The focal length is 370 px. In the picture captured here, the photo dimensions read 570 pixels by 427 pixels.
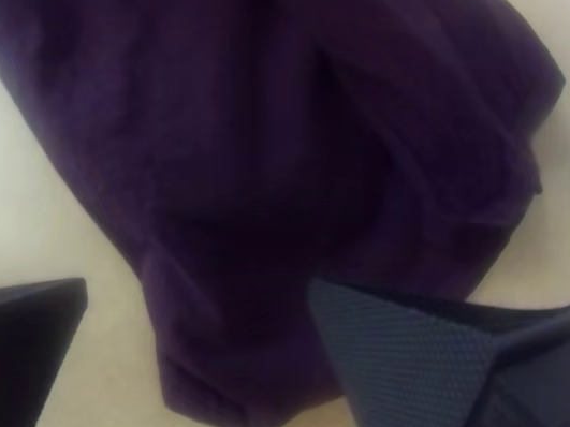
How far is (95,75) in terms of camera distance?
126mm

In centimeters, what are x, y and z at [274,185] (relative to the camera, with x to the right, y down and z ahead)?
(-0.4, -1.1, 13.8)

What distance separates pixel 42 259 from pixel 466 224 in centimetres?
19.7

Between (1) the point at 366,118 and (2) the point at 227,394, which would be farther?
(1) the point at 366,118

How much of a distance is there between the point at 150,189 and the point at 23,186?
0.07 m

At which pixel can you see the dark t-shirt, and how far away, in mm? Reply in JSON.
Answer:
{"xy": [288, 195], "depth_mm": 140}

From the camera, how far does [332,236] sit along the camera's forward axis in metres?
0.15

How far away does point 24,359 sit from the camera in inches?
2.42

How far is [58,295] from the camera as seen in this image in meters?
0.08

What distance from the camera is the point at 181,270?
0.422ft

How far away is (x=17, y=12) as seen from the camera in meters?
0.12

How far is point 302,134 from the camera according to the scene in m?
0.14

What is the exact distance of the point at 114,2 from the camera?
133 mm

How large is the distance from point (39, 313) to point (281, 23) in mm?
145

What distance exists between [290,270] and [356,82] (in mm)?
86

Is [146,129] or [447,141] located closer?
[146,129]

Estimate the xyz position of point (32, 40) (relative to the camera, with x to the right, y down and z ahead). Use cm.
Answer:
(-10.7, -7.7, 12.0)
